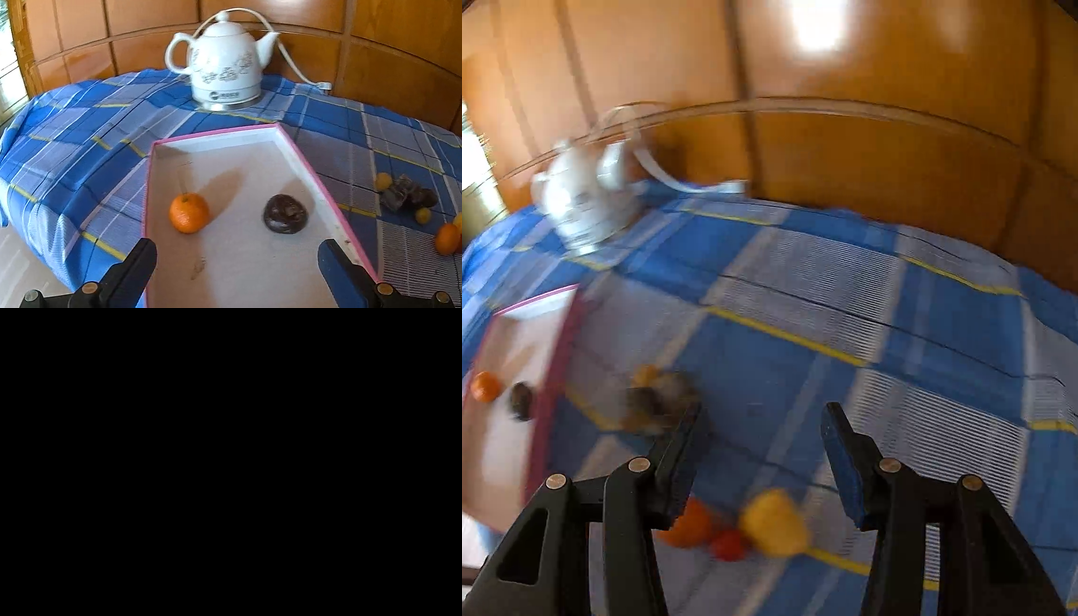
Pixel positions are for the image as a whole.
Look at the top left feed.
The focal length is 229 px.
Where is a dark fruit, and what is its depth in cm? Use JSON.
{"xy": [286, 214], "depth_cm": 21.6}
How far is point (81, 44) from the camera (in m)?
0.67
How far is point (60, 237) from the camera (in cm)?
20.8
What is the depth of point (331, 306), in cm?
16.7
